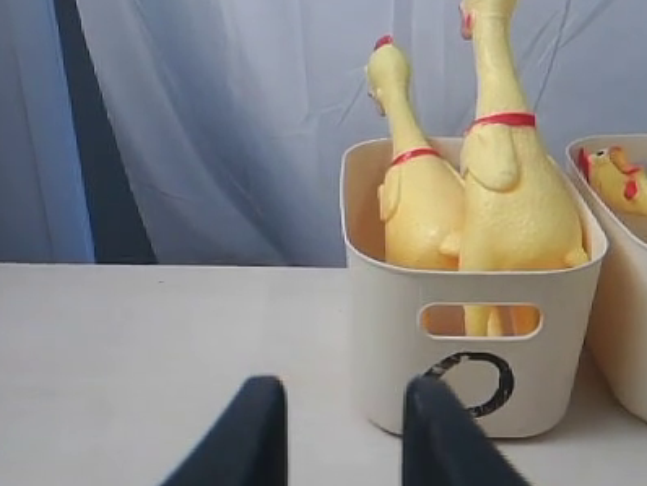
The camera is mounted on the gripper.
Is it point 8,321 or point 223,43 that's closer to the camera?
Point 8,321.
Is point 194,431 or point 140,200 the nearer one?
Point 194,431.
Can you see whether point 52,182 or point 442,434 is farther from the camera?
Point 52,182.
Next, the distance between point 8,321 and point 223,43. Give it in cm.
37.2cm.
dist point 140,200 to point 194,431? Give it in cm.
56.7cm.
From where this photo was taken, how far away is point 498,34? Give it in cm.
60.6cm.
